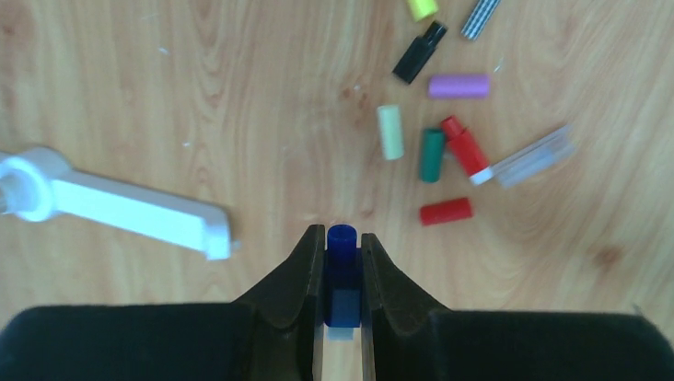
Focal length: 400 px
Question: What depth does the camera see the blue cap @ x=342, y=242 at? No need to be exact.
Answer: Looks like 0.12 m.

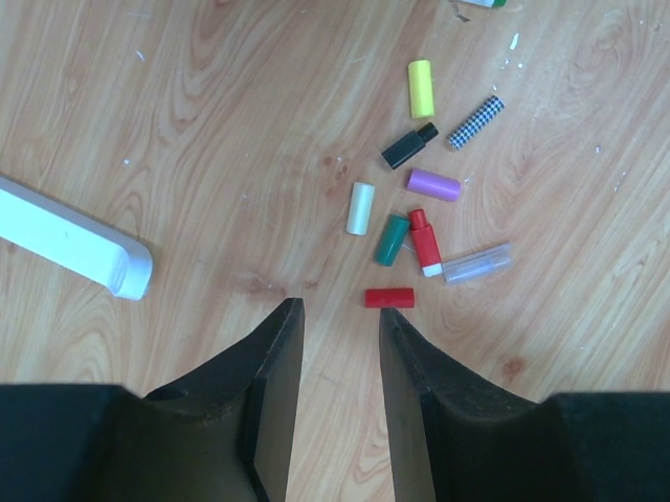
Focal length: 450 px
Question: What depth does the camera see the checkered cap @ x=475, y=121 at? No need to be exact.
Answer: Looks like 0.25 m.

